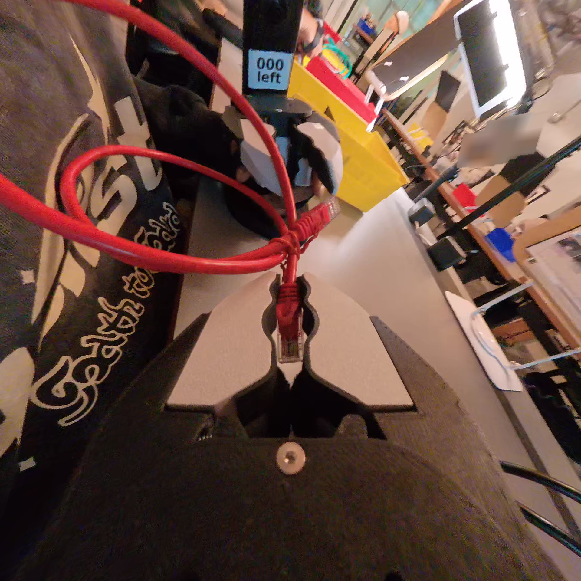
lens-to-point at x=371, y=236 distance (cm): 51.1
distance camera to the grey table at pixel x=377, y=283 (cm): 41.5
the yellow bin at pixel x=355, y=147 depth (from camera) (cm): 40.9
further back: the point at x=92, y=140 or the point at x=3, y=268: point at x=92, y=140
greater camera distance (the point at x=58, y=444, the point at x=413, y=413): point at x=58, y=444
